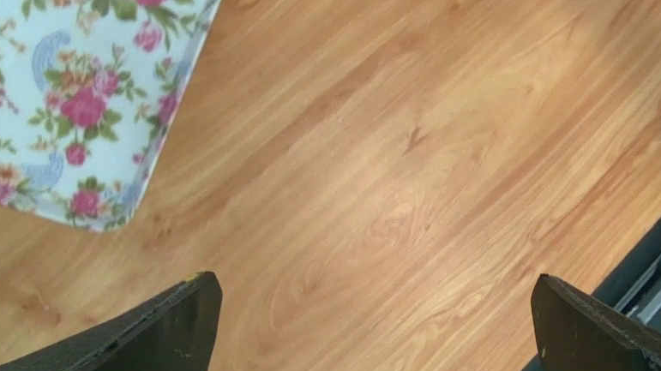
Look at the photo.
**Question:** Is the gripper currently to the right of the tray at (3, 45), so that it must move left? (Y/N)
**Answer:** Y

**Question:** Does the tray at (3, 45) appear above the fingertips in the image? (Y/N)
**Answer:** Y.

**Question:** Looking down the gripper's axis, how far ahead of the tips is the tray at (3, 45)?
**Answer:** 8.6 in forward.

